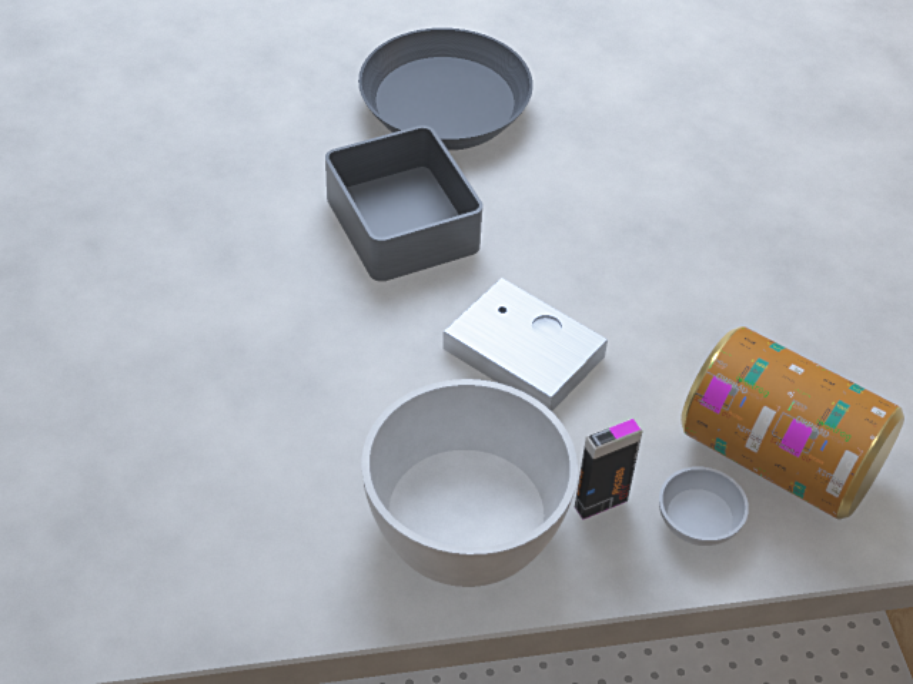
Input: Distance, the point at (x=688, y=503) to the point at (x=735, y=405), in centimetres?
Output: 6.7
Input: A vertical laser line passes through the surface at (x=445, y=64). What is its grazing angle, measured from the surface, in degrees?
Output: 89
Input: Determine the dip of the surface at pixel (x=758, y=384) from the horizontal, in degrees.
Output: 24
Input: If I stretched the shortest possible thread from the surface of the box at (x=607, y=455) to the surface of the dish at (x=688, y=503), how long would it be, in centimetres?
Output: 1.7
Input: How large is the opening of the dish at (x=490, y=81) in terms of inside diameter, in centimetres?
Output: 12.4
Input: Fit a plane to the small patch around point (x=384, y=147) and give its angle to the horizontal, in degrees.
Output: 90
